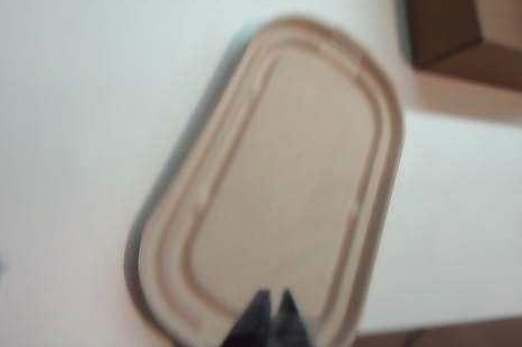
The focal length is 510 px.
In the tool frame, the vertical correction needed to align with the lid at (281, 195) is 3.9 in down.
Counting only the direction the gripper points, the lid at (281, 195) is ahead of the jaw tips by 6.1 in.
